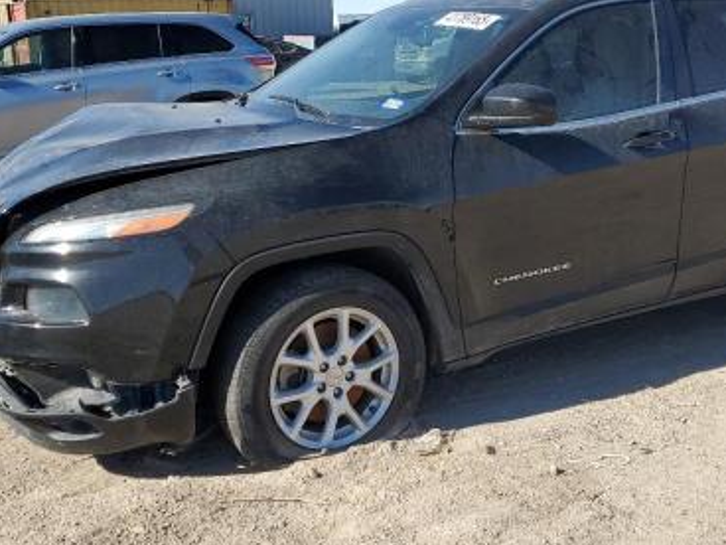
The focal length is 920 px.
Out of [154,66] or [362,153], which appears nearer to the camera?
[362,153]

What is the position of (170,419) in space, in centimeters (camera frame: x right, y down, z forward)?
(-65, 50, 322)

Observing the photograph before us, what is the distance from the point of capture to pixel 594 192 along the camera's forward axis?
375 cm

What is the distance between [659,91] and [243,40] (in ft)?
22.7

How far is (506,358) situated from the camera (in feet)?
14.8

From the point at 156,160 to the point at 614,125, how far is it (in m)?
1.87

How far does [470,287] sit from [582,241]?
557mm

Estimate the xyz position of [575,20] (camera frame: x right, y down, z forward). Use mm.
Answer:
(895, -1063, 3819)

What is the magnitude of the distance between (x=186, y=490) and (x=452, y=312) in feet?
3.85

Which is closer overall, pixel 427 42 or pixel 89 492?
pixel 89 492

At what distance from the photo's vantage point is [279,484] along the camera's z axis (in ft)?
11.0

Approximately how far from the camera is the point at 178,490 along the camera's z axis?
133 inches

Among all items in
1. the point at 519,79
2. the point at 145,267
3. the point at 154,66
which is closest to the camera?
the point at 145,267

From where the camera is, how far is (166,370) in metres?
3.19

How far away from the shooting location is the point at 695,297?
13.8 ft

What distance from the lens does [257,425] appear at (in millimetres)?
3324

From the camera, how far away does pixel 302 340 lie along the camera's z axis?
3374mm

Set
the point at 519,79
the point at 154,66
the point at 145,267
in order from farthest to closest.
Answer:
the point at 154,66 → the point at 519,79 → the point at 145,267

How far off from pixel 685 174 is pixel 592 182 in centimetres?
53

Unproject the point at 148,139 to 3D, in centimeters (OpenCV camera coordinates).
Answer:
(-77, -49, 343)

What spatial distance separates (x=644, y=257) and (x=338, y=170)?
149 cm

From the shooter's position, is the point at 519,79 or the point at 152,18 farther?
the point at 152,18

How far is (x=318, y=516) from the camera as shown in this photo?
10.3ft
